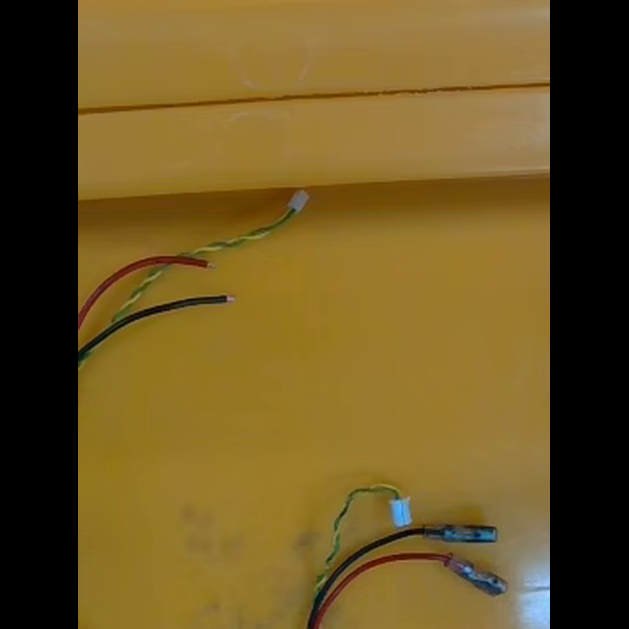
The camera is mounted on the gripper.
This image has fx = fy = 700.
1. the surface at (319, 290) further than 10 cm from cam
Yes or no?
Yes.
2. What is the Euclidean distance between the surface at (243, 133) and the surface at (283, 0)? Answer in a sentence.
I get 7.3 cm.
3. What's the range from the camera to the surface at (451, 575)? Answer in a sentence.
It's about 22.8 cm away.
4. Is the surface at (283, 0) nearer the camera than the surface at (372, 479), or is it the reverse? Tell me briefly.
the surface at (283, 0)
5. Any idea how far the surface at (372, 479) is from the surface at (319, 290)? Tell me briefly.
Best guess: 6.3 cm.
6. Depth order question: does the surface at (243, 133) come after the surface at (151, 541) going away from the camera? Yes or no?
No.
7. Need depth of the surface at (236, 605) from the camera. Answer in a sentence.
It's 22.3 cm away.
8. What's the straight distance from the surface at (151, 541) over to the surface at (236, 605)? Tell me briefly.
Around 3.7 cm.
